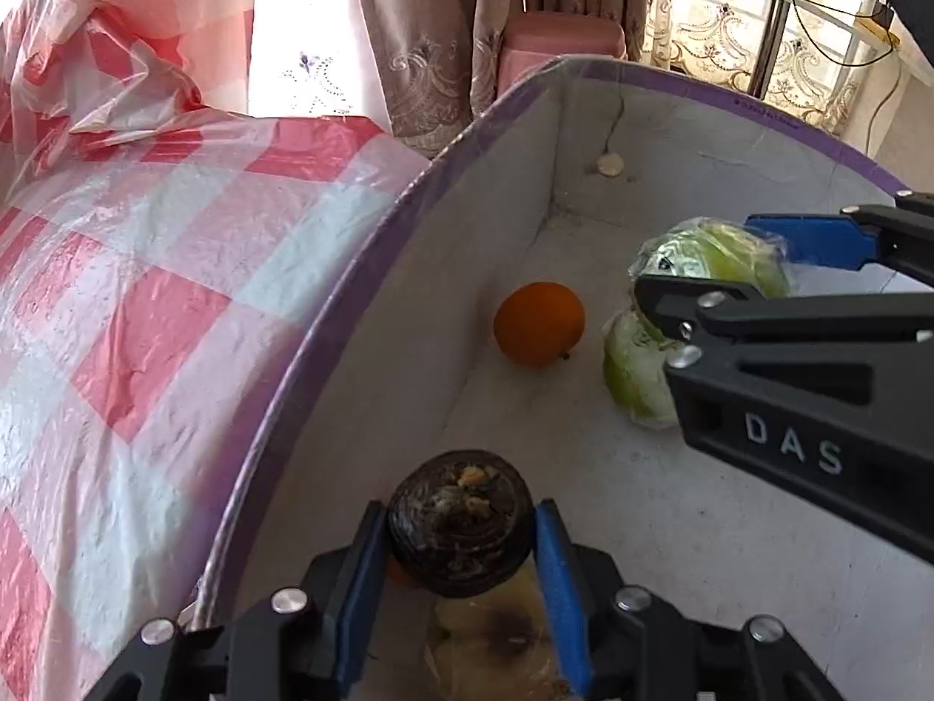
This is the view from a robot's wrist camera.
- Would a 90 mm slot accommodate the small orange at pixel x=541, y=317 widthwise? Answer in JSON.
- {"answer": true}
- Would a 60 mm slot accommodate the dark wrinkled round fruit at pixel x=459, y=517 widthwise? Answer in JSON.
- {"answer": true}
- If you stretched a string from the small orange at pixel x=541, y=317 straight to the dark wrinkled round fruit at pixel x=459, y=517, how long would it be? (Unit: millimetres) No need to be exact. Answer in JSON.
- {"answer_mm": 123}
- What's the range from the camera to the dark wrinkled round fruit at pixel x=459, y=517? (Unit: millimetres) No need to be exact. Answer in JSON.
- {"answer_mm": 107}
- Estimate the camera's range to the glossy red-and-white checked plastic cloth. (Unit: millimetres) No need to be exact. Answer in JSON.
- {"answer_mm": 148}
